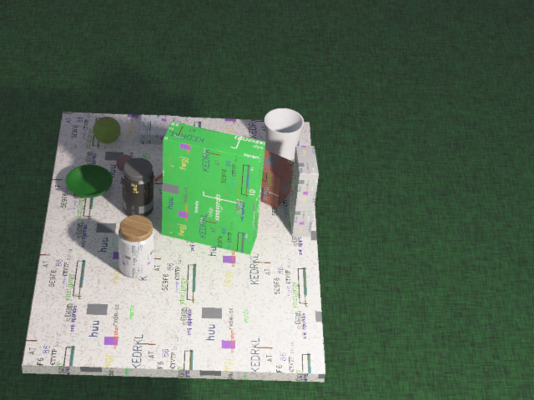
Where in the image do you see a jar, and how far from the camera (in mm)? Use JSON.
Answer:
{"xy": [136, 246], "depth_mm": 2486}

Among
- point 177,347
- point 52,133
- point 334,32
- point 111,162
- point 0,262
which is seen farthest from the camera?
point 334,32

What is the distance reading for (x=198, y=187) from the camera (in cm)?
252.9

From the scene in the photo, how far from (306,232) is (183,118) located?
47.7 cm

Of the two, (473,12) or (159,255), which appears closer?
(159,255)

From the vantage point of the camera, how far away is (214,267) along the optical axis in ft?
8.518

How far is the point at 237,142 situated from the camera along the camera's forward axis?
2468mm

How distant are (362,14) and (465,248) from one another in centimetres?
127.8

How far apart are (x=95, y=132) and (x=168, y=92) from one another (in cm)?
153.5

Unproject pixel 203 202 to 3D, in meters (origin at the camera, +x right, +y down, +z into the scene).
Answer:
(-0.134, 0.006, 2.556)

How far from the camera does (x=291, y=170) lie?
272.3 cm

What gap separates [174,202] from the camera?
2577 mm

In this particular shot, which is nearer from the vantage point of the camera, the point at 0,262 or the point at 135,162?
the point at 135,162

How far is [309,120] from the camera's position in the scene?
428.7cm

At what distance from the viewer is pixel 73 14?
464.3 cm

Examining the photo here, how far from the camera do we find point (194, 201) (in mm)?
2559

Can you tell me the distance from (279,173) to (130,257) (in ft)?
1.290

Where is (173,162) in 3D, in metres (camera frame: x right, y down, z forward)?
(-0.192, -0.076, 2.500)
